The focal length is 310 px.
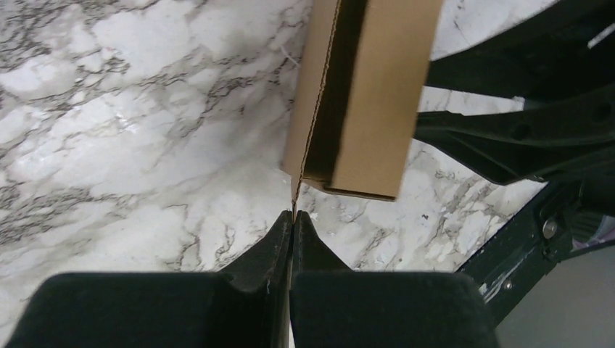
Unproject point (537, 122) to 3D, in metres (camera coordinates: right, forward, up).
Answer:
(0.104, 0.142, 0.025)

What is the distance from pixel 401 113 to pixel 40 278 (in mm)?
256

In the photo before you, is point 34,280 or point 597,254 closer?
point 34,280

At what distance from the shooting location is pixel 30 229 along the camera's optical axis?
200 millimetres

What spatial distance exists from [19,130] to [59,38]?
6.1 cm

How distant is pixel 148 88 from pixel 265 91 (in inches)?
3.22

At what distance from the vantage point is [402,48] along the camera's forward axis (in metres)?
0.172

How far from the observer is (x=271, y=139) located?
0.832 ft

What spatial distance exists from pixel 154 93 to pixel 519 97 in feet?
0.804

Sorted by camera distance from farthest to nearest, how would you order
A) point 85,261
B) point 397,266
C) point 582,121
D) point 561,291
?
point 561,291
point 397,266
point 85,261
point 582,121

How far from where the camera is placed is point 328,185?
0.565ft

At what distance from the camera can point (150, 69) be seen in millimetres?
211

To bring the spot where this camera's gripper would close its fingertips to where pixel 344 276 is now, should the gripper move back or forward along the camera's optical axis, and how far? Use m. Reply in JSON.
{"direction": "back", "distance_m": 0.115}

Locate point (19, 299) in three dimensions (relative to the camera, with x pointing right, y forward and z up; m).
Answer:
(-0.191, 0.205, -0.080)

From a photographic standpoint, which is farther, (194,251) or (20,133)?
(194,251)

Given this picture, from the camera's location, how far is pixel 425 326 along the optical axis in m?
0.031

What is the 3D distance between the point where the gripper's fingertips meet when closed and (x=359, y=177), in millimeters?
48

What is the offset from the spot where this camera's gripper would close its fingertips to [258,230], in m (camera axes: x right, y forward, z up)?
(-0.036, 0.114, -0.025)

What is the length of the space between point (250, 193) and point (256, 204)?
0.033ft

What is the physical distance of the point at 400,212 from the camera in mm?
322

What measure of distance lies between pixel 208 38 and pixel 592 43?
223 mm

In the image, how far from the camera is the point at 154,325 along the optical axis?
0.031 meters

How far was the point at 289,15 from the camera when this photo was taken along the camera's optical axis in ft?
0.792

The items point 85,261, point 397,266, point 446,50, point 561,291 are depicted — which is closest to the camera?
point 85,261

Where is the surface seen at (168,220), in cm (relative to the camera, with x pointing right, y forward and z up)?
(-10.6, 23.3, -3.2)

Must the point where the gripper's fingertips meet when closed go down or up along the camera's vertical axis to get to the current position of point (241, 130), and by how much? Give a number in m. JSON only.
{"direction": "up", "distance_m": 0.055}

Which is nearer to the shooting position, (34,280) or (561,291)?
(34,280)
